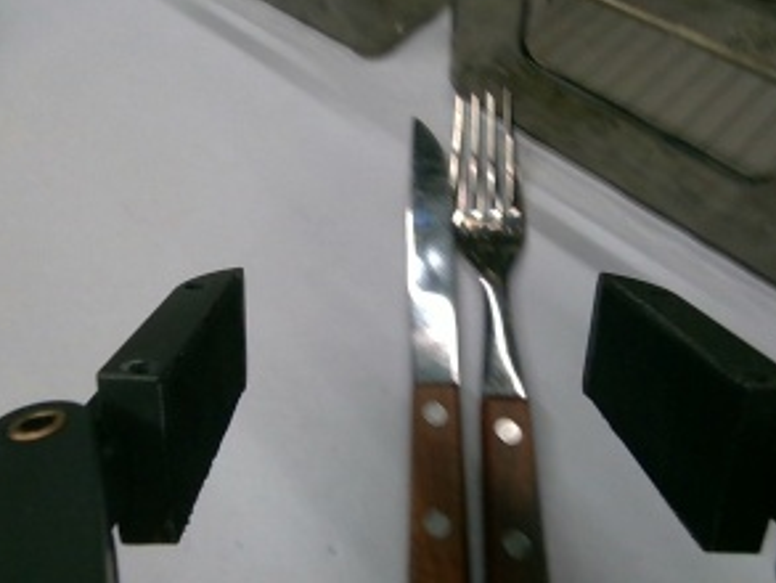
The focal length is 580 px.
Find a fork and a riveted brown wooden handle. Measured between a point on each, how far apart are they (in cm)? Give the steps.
Fork: at (485, 218), depth ≈ 19.3 cm
Riveted brown wooden handle: at (440, 541), depth ≈ 13.7 cm
Gap across the image ≈ 8.5 cm
Depth gap = 19.3 - 13.7 = 5.6 cm
Distance = √(gap across the image² + depth gap²) = √(8.5² + 5.6²) = 10.2 cm
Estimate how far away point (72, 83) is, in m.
0.266
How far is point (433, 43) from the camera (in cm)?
24.5
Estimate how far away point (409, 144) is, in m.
0.217
